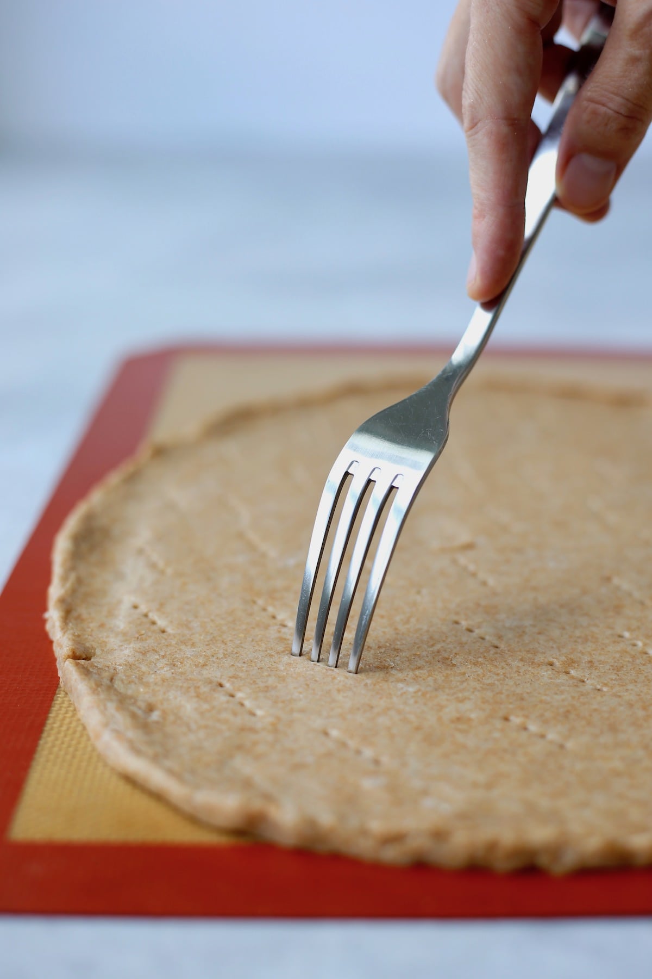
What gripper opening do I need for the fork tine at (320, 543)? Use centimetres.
~0.3 cm
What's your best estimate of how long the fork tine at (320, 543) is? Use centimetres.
~4.8 cm
